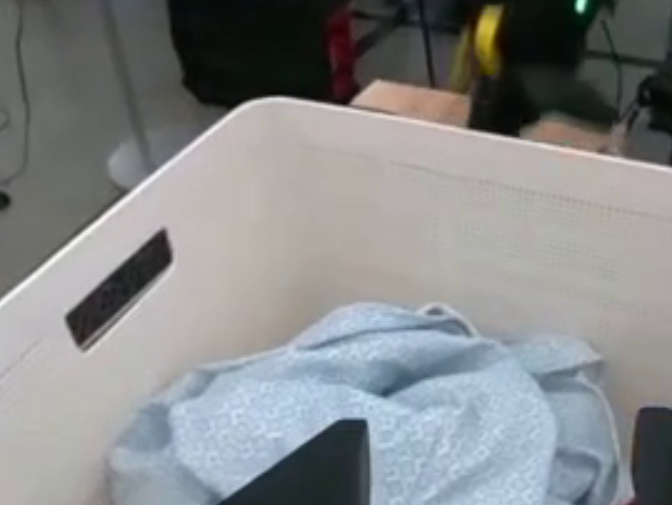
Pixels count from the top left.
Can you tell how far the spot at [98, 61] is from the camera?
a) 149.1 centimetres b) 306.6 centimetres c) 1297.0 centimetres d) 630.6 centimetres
b
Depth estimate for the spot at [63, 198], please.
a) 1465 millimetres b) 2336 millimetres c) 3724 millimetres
b
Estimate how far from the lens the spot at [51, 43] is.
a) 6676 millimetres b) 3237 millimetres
b
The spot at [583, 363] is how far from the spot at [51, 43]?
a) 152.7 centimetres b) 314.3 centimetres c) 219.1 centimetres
b
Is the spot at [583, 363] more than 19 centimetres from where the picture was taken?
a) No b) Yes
b
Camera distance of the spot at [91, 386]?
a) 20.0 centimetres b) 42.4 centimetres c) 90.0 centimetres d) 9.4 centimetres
b
